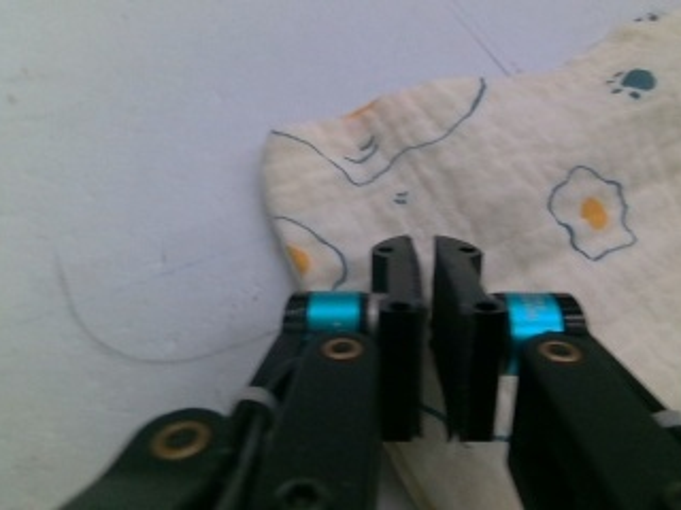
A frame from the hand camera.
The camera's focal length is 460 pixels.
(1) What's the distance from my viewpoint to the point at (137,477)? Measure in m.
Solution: I'd say 0.051 m.
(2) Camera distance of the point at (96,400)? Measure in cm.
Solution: I'd estimate 10.1 cm.
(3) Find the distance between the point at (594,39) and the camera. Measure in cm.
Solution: Approximately 17.3 cm.
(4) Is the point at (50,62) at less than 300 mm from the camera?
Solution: Yes.
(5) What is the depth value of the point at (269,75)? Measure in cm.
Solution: It's 15.1 cm away.
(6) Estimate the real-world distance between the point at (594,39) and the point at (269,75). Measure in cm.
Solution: 12.7 cm or so.
